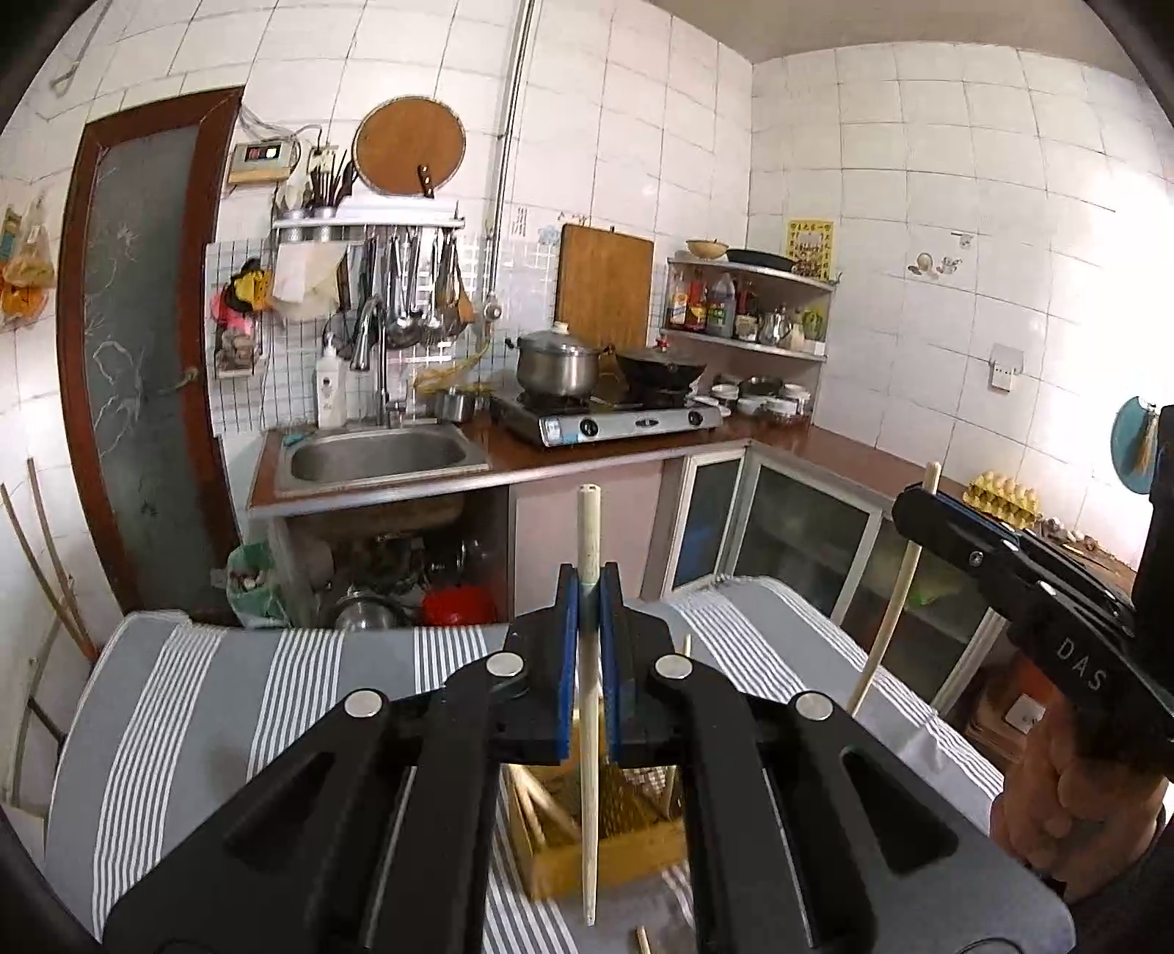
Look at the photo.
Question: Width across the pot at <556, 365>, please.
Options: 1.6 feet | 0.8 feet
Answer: 0.8 feet

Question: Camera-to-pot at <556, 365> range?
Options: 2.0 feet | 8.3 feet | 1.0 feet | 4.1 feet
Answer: 4.1 feet

